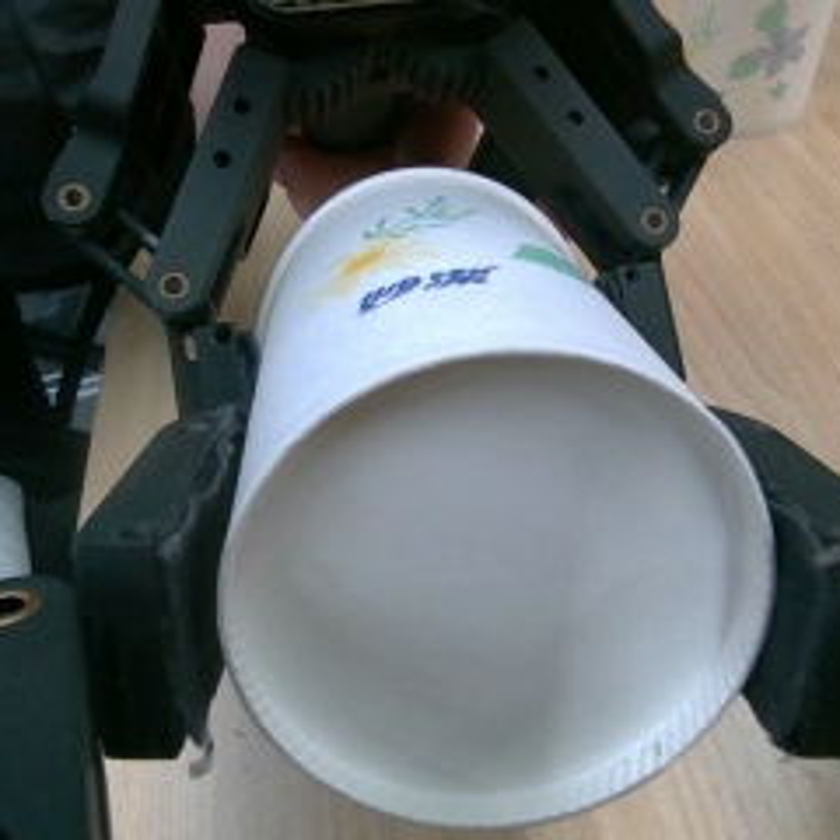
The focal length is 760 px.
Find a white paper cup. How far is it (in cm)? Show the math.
Position in the image: (495, 575)
Endpoints: (246, 696), (648, 354)
Size in the image = sqrt((648 - 246)^2 + (696 - 354)^2) = 528 px
Actual size ≈ 5.0 cm
Distance = focal length * actual size / size in the image = 760 * 5.0 / 528 = 7.2 cm
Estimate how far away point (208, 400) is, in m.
0.13
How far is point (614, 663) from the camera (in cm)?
7.5
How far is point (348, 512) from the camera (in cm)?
7.0
